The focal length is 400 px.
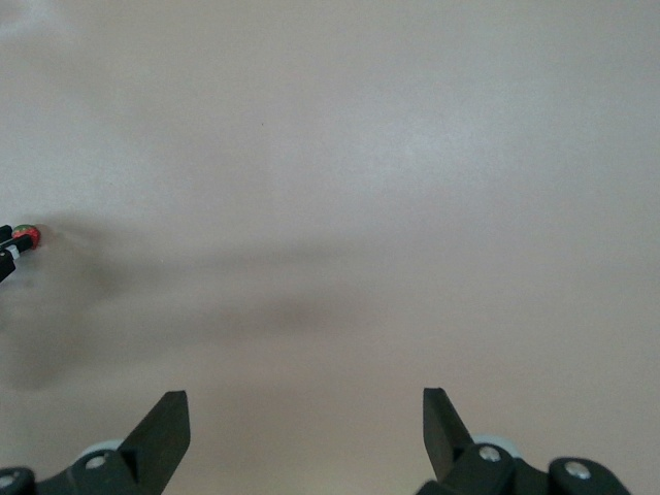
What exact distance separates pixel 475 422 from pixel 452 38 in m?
0.566

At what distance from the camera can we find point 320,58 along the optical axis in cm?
55.3

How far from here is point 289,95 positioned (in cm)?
56.3

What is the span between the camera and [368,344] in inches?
24.08

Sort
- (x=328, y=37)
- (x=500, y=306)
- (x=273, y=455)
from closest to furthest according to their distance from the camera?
(x=328, y=37)
(x=500, y=306)
(x=273, y=455)

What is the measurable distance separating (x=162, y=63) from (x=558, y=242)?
62.4 centimetres

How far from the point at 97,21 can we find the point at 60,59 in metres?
0.078

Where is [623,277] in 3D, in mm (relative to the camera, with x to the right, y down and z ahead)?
(421, 42, 572)

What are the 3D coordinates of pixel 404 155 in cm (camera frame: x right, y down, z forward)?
(10.2, -13.3, 56.6)

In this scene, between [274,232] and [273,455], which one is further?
[273,455]

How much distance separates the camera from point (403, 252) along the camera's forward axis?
1.928 ft

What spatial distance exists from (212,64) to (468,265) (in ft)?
1.535

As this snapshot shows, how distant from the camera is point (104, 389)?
64.5 cm

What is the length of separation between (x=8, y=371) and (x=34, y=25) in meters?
0.541

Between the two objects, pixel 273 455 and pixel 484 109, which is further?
pixel 273 455

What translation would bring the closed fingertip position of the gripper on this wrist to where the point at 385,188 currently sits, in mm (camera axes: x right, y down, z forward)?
(86, -147, 411)

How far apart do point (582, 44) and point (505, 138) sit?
0.153 meters

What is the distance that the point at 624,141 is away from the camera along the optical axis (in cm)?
54.4

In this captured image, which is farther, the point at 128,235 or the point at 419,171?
the point at 128,235

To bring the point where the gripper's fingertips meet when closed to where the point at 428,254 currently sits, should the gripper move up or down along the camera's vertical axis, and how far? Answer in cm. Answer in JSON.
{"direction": "up", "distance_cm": 5.2}

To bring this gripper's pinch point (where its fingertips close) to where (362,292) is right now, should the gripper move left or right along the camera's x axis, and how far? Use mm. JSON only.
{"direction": "right", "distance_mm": 56}

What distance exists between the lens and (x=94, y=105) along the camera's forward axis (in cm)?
58.1

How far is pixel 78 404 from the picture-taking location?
2.134 ft

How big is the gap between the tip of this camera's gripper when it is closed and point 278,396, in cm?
50.3

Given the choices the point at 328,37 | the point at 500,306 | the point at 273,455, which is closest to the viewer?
the point at 328,37

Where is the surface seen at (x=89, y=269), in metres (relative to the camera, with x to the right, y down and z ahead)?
(-0.381, 0.032, 0.620)

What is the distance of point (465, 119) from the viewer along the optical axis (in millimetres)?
554
